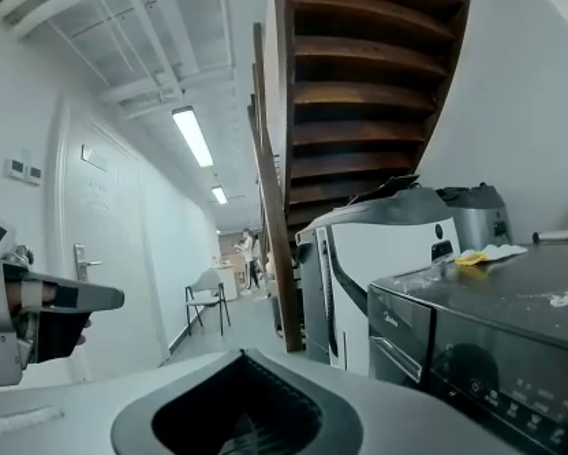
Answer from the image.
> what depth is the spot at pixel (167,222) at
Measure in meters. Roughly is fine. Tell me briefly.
Close to 2.3 m.
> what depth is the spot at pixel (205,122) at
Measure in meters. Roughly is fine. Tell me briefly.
Close to 2.2 m.
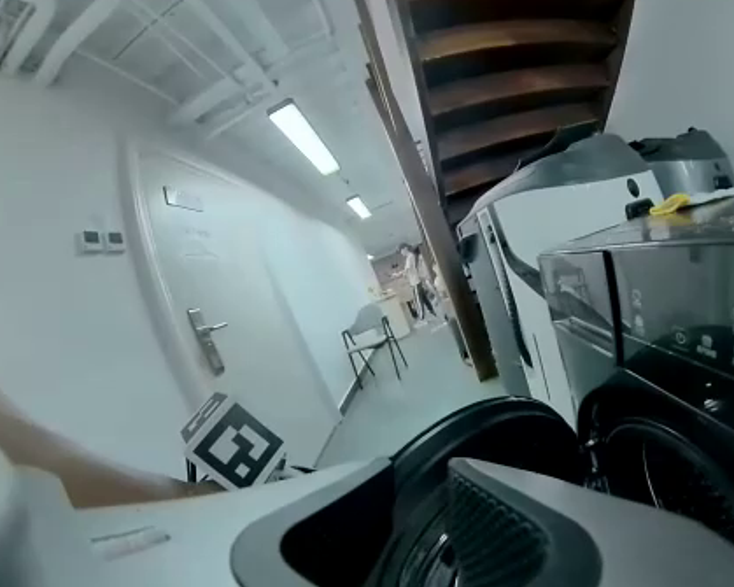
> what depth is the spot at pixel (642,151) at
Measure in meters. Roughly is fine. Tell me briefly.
Close to 0.6 m.
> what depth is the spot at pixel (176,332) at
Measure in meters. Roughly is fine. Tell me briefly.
Close to 1.1 m.
